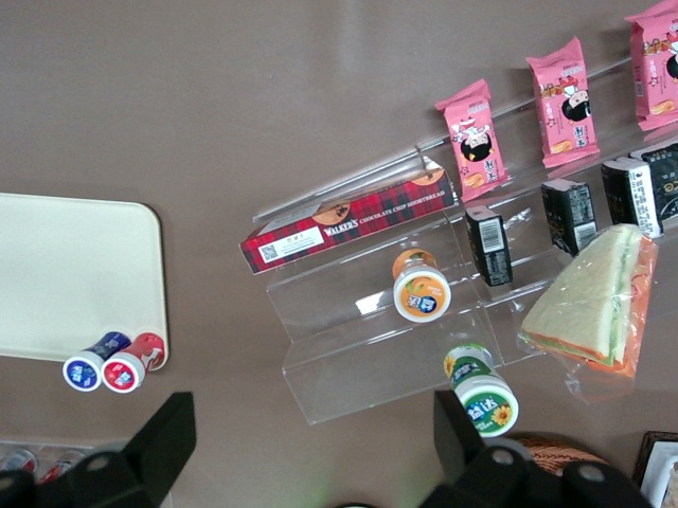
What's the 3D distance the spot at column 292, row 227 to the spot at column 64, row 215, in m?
About 0.379 metres.
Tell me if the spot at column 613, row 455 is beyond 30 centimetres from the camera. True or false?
True
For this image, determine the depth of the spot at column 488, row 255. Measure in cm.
Roughly 41.1 centimetres from the viewpoint.
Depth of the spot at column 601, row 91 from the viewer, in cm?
48.8 centimetres from the camera.
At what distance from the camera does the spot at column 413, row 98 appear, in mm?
509 millimetres.
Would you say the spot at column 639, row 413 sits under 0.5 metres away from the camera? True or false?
False
